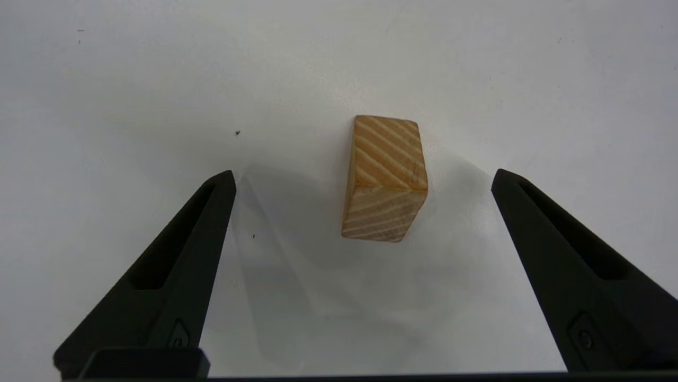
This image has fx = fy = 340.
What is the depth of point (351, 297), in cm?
14.2
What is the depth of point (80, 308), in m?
0.132
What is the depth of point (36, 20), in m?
0.116
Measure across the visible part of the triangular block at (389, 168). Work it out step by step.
Real span ≈ 4.8 cm
Opposite edges: (381, 240), (395, 118)
Span in pixels = √((395 - 381)² + (240 - 118)²) = 123 px
